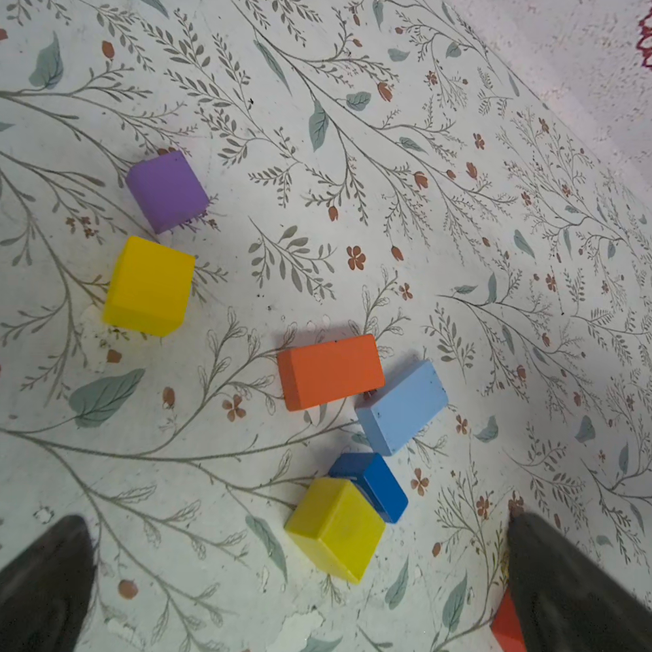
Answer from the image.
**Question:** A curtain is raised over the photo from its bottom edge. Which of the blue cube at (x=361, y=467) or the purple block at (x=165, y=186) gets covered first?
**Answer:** the blue cube

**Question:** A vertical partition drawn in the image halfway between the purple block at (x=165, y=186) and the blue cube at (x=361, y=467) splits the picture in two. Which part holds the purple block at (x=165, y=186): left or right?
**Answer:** left

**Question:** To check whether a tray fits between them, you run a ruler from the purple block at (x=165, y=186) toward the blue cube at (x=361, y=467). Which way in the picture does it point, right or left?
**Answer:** right

